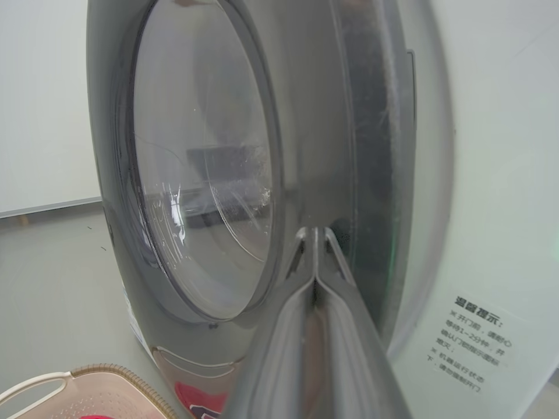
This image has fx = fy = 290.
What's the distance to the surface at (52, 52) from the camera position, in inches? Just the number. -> 36.6
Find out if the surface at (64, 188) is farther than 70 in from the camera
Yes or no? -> No.
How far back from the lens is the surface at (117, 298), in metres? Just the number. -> 0.801
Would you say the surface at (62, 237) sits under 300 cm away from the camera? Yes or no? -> Yes.
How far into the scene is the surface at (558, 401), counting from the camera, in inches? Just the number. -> 20.8
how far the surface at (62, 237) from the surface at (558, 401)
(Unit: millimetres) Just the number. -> 1583
